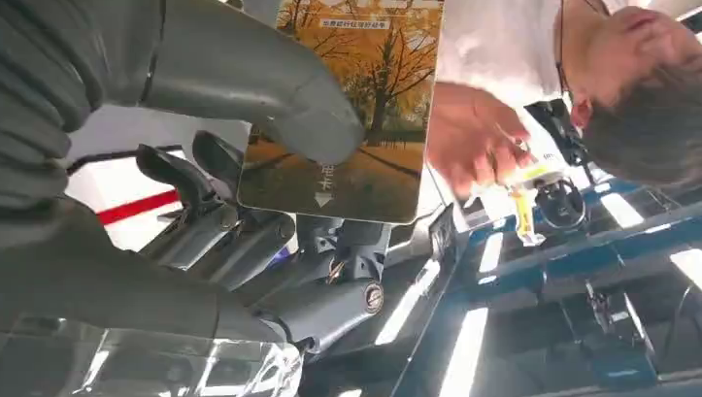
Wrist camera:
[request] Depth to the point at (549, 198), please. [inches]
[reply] Depth: 78.2 in.
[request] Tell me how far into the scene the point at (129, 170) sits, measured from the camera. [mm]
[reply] 3157 mm, roughly.
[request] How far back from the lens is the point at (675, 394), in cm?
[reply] Its depth is about 182.0 cm.
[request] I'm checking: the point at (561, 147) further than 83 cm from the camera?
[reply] yes
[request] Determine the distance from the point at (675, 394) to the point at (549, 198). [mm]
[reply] Roughly 1011 mm.
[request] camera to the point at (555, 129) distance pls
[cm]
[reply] Roughly 189.6 cm from the viewpoint.
